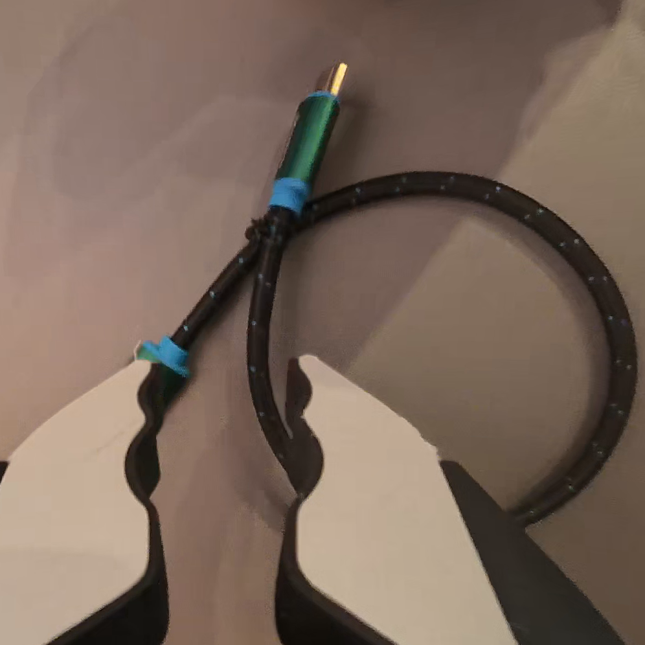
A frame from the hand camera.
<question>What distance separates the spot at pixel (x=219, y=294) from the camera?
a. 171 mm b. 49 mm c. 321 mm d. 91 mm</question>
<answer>a. 171 mm</answer>
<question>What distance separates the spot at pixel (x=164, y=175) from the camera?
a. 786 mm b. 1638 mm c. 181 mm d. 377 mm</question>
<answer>c. 181 mm</answer>
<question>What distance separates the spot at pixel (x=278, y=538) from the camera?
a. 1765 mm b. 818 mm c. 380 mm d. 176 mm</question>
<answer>d. 176 mm</answer>
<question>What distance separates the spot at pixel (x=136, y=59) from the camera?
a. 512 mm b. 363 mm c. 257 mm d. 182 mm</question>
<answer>d. 182 mm</answer>
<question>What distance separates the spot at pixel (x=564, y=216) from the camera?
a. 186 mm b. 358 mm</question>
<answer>a. 186 mm</answer>
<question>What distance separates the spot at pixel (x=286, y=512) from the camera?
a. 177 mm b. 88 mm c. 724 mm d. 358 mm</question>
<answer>a. 177 mm</answer>
